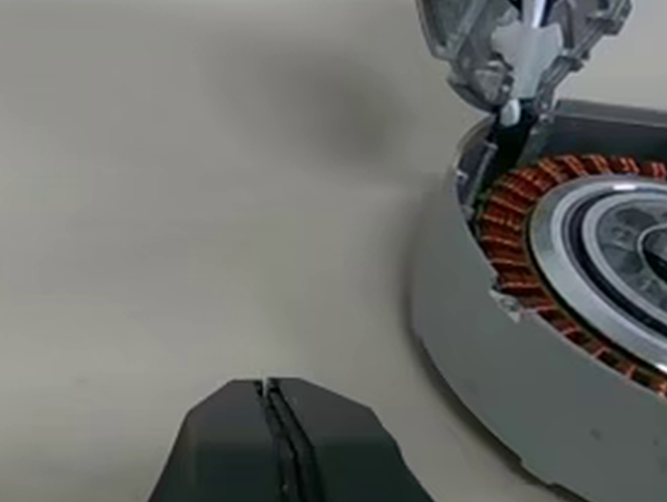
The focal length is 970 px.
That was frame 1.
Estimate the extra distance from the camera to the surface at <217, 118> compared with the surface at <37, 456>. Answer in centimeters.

8.2 centimeters

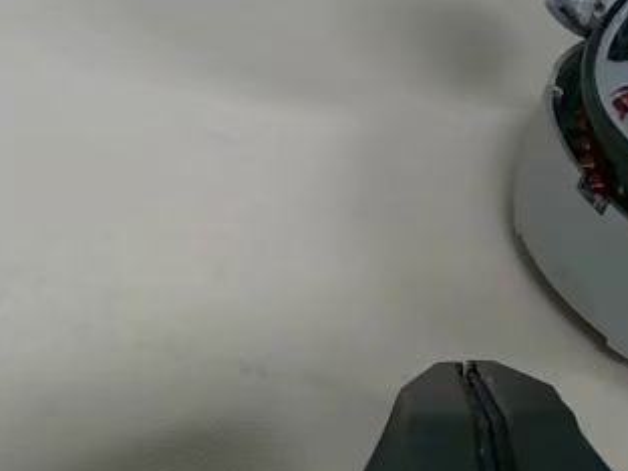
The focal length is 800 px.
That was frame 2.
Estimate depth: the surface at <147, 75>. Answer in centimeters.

19.2 centimeters

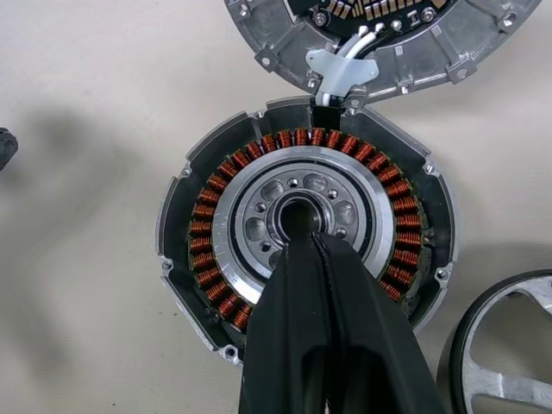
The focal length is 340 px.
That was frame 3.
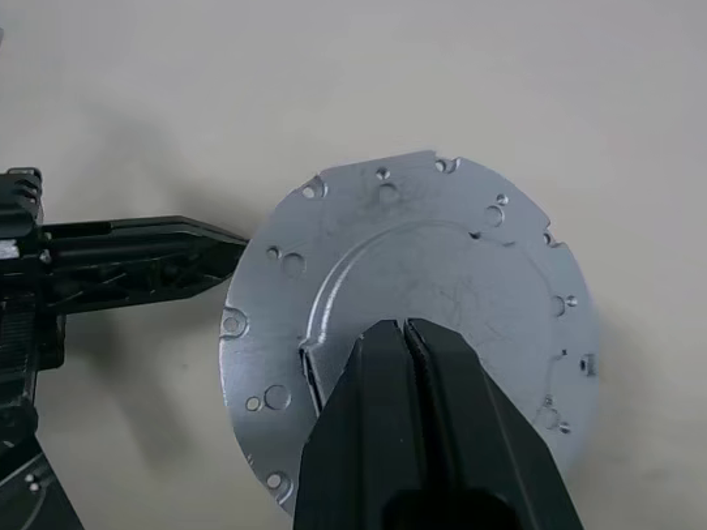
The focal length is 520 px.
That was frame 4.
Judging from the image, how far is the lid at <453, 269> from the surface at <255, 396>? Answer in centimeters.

5.0 centimeters

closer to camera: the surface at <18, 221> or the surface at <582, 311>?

the surface at <582, 311>

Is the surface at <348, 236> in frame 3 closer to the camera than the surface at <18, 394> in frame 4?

yes

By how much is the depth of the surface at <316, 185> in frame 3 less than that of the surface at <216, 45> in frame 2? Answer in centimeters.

8.9 centimeters

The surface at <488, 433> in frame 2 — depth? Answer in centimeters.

7.1 centimeters

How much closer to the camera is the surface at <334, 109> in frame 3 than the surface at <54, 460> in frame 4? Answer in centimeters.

6.6 centimeters

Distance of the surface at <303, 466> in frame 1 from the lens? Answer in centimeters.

7.4 centimeters

